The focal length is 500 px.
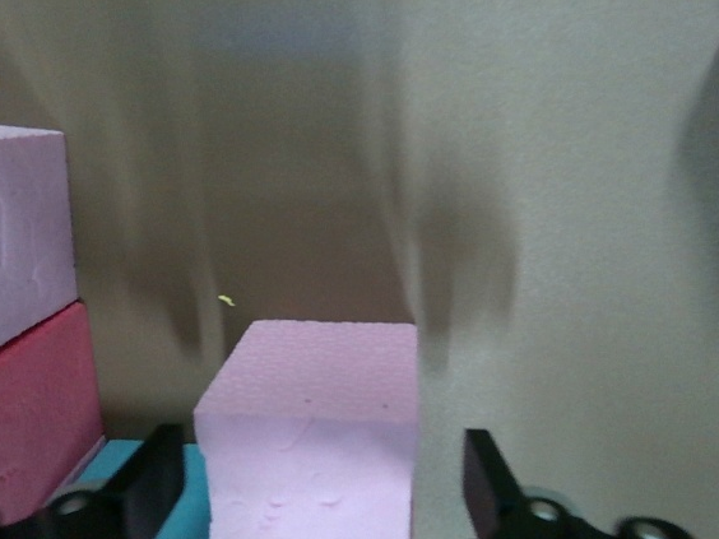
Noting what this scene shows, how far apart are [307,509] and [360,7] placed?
5.60 inches

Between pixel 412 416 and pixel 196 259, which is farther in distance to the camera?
pixel 196 259

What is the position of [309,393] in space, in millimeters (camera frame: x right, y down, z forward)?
(-13, 33, 132)

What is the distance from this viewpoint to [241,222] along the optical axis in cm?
16.8

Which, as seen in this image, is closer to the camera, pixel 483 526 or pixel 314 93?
pixel 483 526

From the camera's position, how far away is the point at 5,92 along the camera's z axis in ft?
0.528

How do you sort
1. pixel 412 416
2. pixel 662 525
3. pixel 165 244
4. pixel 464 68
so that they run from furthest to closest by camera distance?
pixel 165 244 → pixel 464 68 → pixel 412 416 → pixel 662 525

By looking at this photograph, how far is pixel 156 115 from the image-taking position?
15.9 centimetres

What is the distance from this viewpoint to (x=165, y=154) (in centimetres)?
16.3

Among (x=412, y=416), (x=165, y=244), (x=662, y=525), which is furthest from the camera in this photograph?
(x=165, y=244)

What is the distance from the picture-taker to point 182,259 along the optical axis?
6.88 inches

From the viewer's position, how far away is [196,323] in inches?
7.18

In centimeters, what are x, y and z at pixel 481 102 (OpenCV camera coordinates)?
(3.7, -5.1, 15.0)

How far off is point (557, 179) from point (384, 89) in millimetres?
61

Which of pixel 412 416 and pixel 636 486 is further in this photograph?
pixel 636 486

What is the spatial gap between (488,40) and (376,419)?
0.367 feet

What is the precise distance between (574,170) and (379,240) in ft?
0.214

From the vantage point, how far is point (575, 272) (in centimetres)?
16.4

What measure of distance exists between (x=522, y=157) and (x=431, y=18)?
5.0cm

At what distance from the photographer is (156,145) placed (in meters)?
0.162

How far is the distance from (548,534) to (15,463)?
0.157 metres

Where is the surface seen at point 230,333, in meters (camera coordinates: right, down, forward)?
(-0.048, 0.024, 0.183)

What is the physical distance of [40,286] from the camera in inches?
6.38
